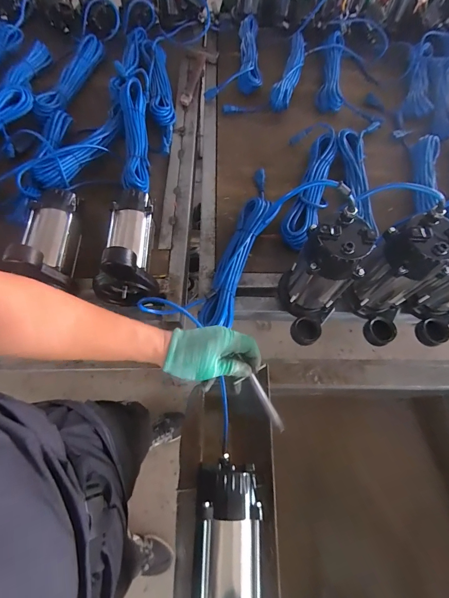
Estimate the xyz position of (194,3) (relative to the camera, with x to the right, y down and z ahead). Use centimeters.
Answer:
(-9.0, -89.8, 94.2)

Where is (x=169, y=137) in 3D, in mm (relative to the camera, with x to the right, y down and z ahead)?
(-148, -436, 834)

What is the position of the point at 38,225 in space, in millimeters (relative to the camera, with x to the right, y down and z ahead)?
(-371, -147, 618)

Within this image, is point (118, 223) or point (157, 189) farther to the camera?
point (157, 189)

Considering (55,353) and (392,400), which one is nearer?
(55,353)

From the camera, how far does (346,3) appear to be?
950 mm

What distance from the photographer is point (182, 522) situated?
1.640 feet

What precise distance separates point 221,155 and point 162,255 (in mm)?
350

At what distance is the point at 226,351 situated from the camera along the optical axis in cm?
43.3

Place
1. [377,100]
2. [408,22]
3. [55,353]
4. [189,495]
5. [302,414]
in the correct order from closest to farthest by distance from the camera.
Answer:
[55,353]
[189,495]
[302,414]
[377,100]
[408,22]

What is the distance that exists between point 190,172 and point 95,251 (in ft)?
1.027

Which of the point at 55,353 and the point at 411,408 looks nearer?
the point at 55,353

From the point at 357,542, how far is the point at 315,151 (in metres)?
0.891

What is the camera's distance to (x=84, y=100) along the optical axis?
86.8 cm

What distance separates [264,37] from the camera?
1.051 metres

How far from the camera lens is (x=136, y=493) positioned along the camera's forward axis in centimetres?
117.8

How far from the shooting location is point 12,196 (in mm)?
703

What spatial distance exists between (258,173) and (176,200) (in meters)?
0.213

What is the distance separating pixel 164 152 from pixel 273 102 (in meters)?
0.338

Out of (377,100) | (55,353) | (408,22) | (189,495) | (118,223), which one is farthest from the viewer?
(408,22)

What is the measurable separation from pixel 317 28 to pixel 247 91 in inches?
13.53

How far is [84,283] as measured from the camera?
657 millimetres

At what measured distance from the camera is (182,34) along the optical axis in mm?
999
